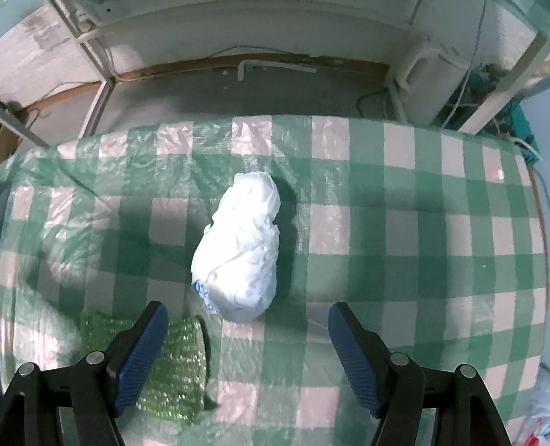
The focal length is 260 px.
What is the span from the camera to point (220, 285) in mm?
137

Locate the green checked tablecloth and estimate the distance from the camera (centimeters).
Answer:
[407,228], 18.4 centimeters

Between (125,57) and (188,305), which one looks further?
(125,57)

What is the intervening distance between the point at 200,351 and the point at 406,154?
21.5 cm

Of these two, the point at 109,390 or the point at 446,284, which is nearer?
the point at 109,390

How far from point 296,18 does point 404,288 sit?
650 mm

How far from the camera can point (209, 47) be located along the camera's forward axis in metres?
0.60

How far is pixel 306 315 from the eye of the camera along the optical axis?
0.17 metres

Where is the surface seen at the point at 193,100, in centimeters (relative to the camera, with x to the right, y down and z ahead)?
(-21.9, -34.5, 64.4)

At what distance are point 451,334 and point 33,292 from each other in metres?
0.36

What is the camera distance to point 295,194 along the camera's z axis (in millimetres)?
185

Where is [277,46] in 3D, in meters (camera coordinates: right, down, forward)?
(0.019, -0.495, 0.608)

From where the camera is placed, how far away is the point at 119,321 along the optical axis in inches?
6.18

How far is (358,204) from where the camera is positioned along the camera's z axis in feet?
0.61

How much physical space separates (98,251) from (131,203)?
0.05 meters

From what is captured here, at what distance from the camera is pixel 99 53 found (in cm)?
53.4

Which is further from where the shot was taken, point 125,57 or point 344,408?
point 125,57

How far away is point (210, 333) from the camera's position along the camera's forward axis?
16.7 centimetres

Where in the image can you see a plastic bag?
[547,422]
